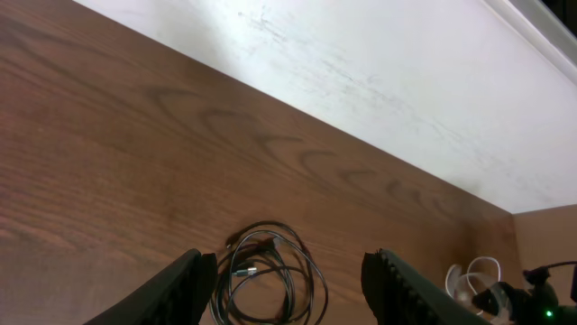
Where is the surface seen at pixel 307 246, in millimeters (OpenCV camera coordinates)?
(31, 152, 532)

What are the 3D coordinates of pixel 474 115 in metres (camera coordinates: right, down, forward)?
(0.349, -0.091, 0.552)

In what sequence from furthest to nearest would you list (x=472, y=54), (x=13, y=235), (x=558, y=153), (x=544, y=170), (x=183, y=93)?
1. (x=544, y=170)
2. (x=558, y=153)
3. (x=183, y=93)
4. (x=472, y=54)
5. (x=13, y=235)

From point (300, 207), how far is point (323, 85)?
0.756ft

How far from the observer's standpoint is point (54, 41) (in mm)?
427

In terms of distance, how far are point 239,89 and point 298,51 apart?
0.472ft

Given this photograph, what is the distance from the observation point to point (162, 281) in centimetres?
7.1

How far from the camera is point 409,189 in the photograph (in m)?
0.725

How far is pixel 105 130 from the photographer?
1.390ft

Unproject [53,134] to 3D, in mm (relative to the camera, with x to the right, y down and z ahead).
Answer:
(-320, -39, 391)

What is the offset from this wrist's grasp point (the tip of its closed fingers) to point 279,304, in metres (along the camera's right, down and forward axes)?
(-0.018, 0.195, 0.377)

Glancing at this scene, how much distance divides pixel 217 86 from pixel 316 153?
0.770ft

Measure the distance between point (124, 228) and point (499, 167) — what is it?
31.53 inches

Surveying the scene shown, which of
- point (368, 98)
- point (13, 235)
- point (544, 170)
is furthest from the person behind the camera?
point (544, 170)

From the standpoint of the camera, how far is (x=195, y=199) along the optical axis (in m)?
0.458

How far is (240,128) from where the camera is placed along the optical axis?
1.761 ft

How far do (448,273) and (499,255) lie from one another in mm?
254

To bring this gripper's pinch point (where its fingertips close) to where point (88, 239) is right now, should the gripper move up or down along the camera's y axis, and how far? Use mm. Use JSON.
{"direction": "down", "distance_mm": 65}

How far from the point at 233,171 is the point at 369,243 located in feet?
1.042

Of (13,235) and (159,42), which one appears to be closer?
(13,235)

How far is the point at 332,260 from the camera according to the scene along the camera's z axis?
548 millimetres

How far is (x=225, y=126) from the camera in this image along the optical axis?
1.720 ft

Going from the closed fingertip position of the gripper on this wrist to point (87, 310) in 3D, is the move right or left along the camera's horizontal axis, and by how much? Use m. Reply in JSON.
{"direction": "left", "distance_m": 0.246}

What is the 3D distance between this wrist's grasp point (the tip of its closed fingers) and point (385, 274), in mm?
30

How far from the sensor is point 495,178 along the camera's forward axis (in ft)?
2.478

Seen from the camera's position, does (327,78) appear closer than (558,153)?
Yes
